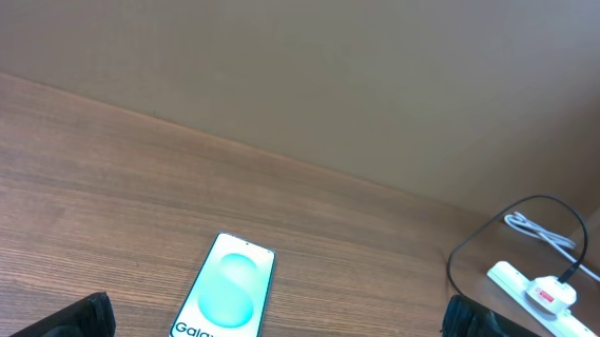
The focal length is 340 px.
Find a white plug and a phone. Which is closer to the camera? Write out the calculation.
White plug: pixel (554, 294), depth ≈ 48.0 cm
Phone: pixel (216, 324), depth ≈ 28.2 cm
Comparison: 28.2 < 48.0
Closer: phone
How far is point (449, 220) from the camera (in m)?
0.711
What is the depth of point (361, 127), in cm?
64.4
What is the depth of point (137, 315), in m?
0.270
